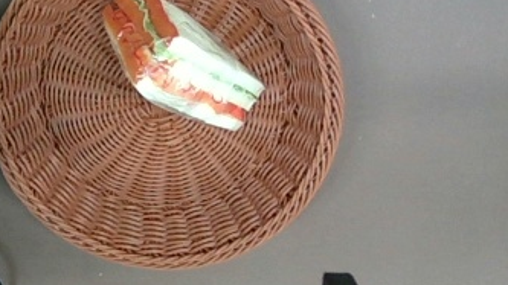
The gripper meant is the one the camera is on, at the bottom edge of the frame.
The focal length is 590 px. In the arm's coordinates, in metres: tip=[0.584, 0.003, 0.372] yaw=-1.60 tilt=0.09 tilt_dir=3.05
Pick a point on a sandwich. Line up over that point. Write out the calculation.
Sandwich: at (173, 60)
Spot straight below the gripper: (178, 78)
Gap right in the picture ≈ -0.002 m
Gap up in the picture ≈ 0.014 m
Picture right, in the arm's axes = (cos(yaw), sin(yaw)) = (cos(-1.60), sin(-1.60)) = (-0.029, -1.000)
Picture up, in the arm's axes = (-sin(yaw), cos(yaw)) = (1.000, -0.029)
Move = gap right · picture right + gap up · picture up = -0.002 · (-0.029, -1.000) + 0.014 · (1.000, -0.029) = (0.014, 0.002) m
New position = tip + move = (0.584, 0.003) + (0.014, 0.002) = (0.598, 0.005) m
Distance to move = √(0.014² + 0.002²) = 0.014 m
Lined up already (within 0.02 m)? 0.014 < 0.02, so yes
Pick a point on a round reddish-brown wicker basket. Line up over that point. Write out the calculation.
Round reddish-brown wicker basket: at (147, 186)
Spot straight below the gripper: (178, 78)
Gap right in the picture ≈ -0.033 m
Gap up in the picture ≈ -0.128 m
Picture right, in the arm's axes = (cos(yaw), sin(yaw)) = (cos(-1.60), sin(-1.60)) = (-0.029, -1.000)
Picture up, in the arm's axes = (-sin(yaw), cos(yaw)) = (1.000, -0.029)
Move = gap right · picture right + gap up · picture up = -0.033 · (-0.029, -1.000) + (-0.128) · (1.000, -0.029) = (-0.127, 0.037) m
New position = tip + move = (0.584, 0.003) + (-0.127, 0.037) = (0.457, 0.040) m
Distance to move = √((-0.127)² + 0.037²) = 0.132 m
Lined up already (within 0.02 m)? 0.132 ≥ 0.02, so no
